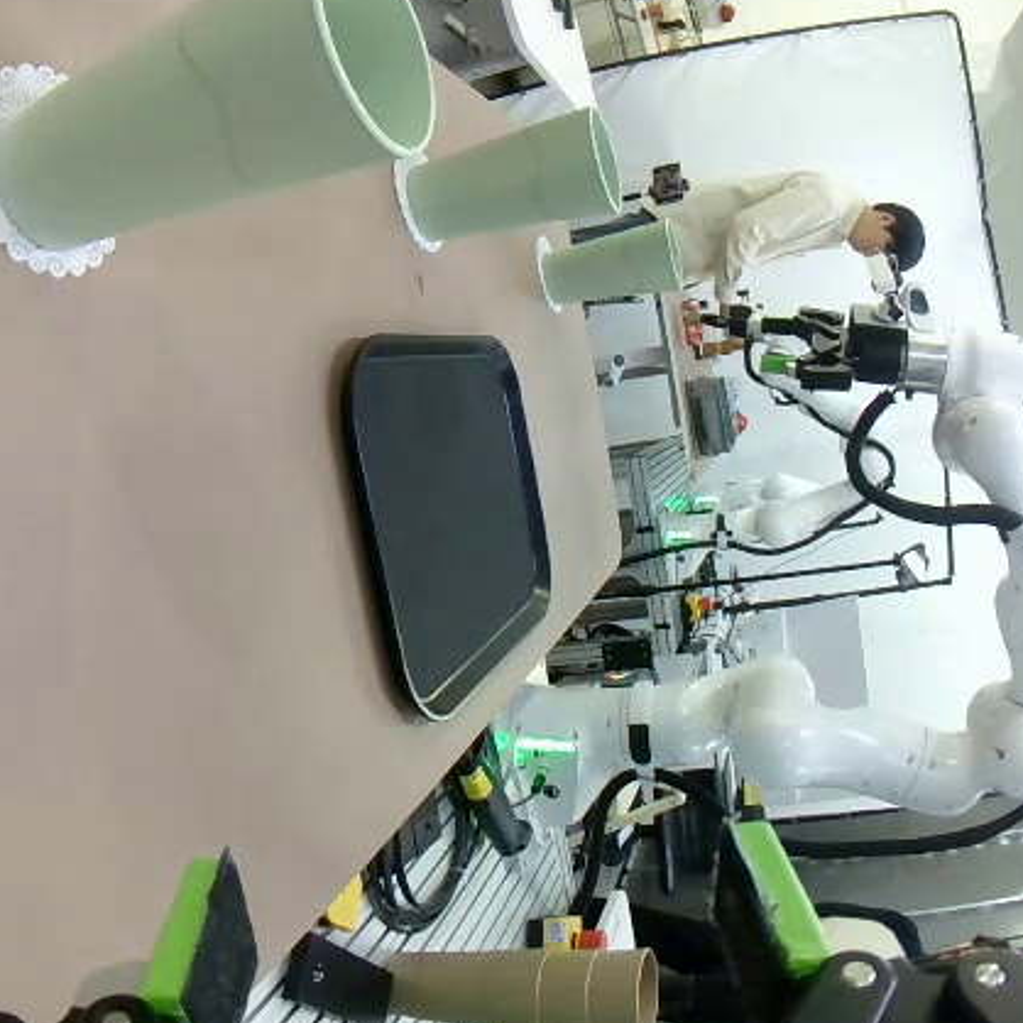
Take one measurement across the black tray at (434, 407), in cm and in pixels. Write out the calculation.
Physical size ≈ 28.0 cm
Edge pixels: (418, 338), (482, 680)
Size in pixels = √((482 − 418)² + (680 − 338)²) = 348 px
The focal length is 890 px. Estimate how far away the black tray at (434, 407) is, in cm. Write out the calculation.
Depth = focal length × physical size ÷ size in pixels = 890 × 28.0 ÷ 348 = 71.6 cm
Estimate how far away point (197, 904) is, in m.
0.110
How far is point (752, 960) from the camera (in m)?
0.104
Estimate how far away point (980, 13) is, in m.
3.408
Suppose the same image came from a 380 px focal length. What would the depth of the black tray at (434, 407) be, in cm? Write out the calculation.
Depth = focal length × physical size ÷ size in pixels = 380 × 28.0 ÷ 348 = 30.6 cm
